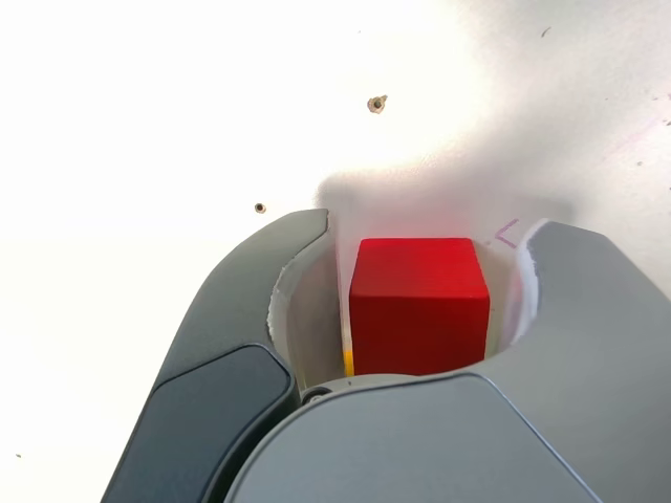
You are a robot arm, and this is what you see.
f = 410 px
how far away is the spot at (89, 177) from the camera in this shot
16.4 cm
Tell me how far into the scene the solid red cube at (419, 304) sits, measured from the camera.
11.8 cm
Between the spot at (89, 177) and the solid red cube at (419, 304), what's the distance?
13.9 cm
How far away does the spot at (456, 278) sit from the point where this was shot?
12.4 cm
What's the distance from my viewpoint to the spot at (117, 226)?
17.2 cm
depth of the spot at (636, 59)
11.5 cm
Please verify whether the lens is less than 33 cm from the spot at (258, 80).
Yes
